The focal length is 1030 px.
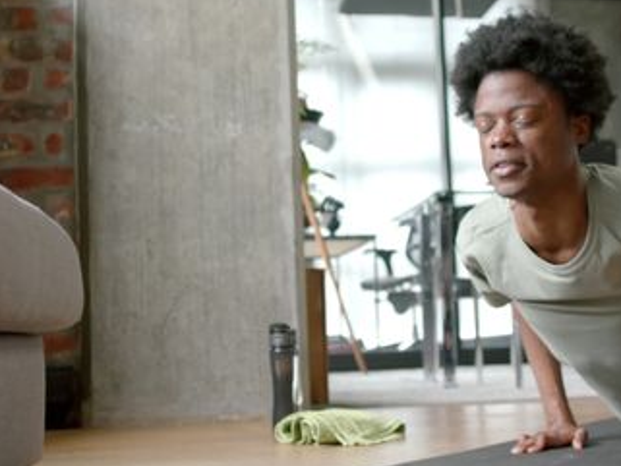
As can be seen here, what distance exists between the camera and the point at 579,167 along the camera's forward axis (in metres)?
1.91

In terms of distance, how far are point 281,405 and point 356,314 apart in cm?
348

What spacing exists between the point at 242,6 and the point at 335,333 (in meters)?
3.34

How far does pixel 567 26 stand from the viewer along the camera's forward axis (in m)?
1.99

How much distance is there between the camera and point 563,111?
1853 millimetres

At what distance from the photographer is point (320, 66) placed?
647 centimetres

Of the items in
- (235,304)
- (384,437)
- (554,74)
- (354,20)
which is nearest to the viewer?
(554,74)

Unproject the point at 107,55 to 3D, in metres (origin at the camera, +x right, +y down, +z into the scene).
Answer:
(-0.62, -0.55, 3.19)

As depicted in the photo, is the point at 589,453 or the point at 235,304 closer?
the point at 589,453

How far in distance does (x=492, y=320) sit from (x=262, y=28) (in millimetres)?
3702

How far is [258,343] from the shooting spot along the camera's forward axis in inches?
123

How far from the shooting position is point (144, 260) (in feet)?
10.2

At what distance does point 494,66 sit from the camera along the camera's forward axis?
1.89 m

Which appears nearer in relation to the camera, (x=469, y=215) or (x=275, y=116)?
(x=469, y=215)

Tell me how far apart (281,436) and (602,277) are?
99 cm

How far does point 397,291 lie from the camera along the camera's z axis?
244 inches

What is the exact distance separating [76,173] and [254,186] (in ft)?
1.78

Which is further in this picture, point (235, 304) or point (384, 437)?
point (235, 304)

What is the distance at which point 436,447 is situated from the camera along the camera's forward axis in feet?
7.42

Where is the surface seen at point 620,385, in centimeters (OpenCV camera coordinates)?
(64, 31, 210)

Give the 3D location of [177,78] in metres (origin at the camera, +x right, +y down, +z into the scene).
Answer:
(-0.41, -0.48, 3.21)

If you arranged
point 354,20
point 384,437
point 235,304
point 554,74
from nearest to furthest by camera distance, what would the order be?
point 554,74
point 384,437
point 235,304
point 354,20

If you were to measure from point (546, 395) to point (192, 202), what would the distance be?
1.38m
